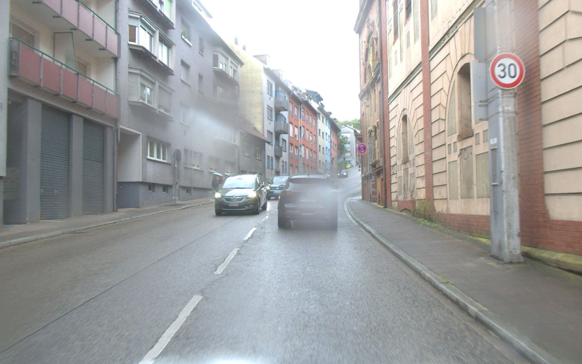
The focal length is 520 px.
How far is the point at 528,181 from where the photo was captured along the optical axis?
909 cm

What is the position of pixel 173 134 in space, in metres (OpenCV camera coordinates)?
(-7.38, -2.87, 32.51)

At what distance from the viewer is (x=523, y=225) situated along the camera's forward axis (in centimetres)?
937

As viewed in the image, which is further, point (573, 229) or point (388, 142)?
point (388, 142)

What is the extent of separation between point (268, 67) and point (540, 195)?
5040 centimetres

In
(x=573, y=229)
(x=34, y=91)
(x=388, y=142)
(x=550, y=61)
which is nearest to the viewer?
(x=573, y=229)

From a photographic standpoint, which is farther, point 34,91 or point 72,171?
point 72,171

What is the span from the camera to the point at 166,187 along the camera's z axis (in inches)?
1261

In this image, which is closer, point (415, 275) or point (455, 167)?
point (415, 275)

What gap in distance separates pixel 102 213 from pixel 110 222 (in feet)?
12.4

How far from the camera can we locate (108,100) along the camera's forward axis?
22.8 metres

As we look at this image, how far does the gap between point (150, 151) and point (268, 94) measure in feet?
102

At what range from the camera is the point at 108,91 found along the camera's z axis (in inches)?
957

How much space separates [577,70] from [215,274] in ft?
20.6

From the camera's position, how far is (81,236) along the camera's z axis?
1469 centimetres

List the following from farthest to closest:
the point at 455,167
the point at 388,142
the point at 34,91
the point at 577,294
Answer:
the point at 388,142
the point at 34,91
the point at 455,167
the point at 577,294

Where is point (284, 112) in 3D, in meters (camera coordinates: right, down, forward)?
(-0.88, -8.61, 66.85)

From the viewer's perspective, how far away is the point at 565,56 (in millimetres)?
8032

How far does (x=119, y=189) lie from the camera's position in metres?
27.5

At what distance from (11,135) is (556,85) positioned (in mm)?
16082

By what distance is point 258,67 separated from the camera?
57248 millimetres

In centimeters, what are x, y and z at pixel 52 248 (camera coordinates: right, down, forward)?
(-572, 152, 1248)

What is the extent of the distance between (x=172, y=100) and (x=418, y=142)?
18218 millimetres
